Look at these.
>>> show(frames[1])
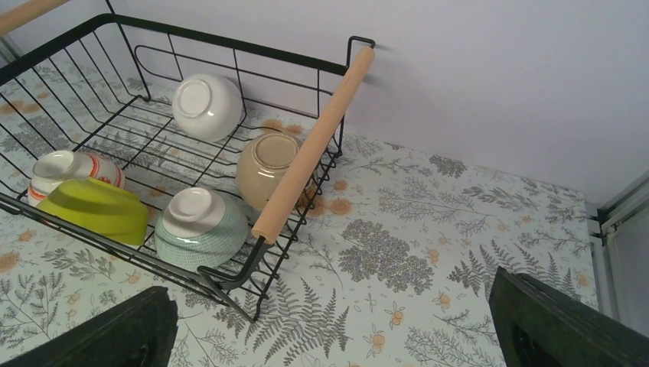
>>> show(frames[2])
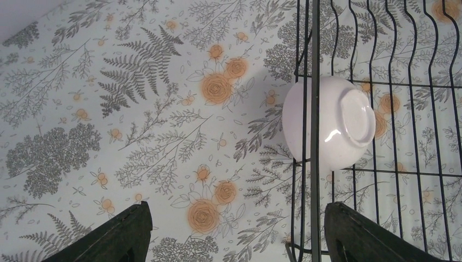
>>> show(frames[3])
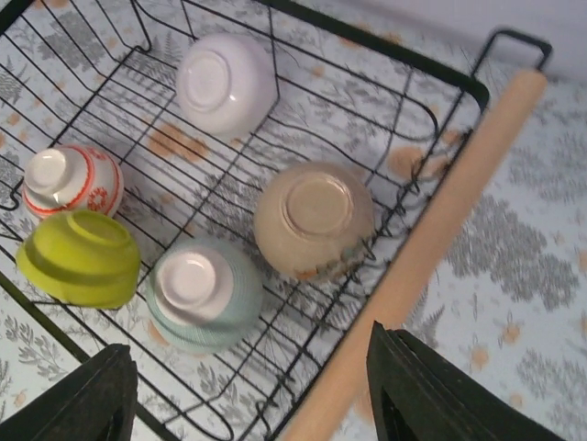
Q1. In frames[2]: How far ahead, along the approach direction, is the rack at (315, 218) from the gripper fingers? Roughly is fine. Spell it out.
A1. Four centimetres.

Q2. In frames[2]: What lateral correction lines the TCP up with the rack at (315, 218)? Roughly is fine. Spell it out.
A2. Right five centimetres.

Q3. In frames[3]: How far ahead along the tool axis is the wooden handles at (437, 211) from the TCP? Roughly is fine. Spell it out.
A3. Eleven centimetres.

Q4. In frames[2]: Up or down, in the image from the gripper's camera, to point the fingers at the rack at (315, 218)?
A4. Down.

